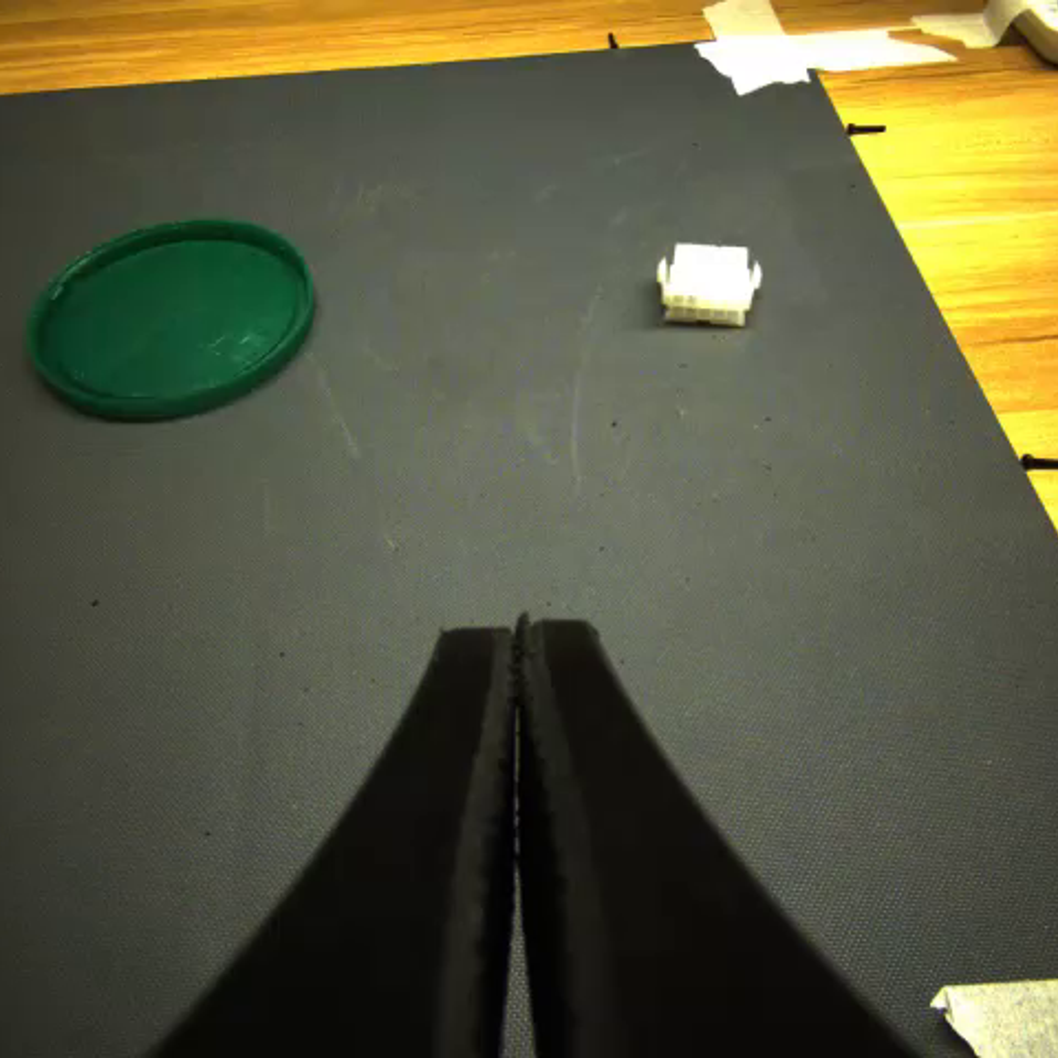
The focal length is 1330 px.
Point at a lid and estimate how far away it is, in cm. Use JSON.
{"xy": [170, 318], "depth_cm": 36.3}
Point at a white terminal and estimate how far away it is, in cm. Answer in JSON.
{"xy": [708, 285], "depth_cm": 35.5}
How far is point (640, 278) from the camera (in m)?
0.361
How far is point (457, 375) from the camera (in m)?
0.338
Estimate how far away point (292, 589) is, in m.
0.297
